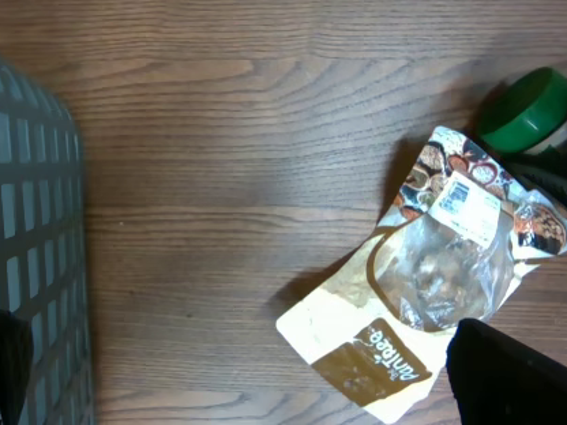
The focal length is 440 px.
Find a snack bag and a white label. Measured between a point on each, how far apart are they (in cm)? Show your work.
Snack bag: at (438, 269), depth ≈ 33.6 cm
White label: at (465, 209), depth ≈ 32.0 cm
Offset across the image ≈ 4.8 cm
Depth offset = 33.6 - 32.0 = 1.6 cm
Distance = sqrt(offset across the image^2 + depth offset^2) = sqrt(4.8^2 + 1.6^2) = 5.1 cm
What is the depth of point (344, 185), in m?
0.371
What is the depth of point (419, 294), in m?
0.330
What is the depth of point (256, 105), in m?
0.371
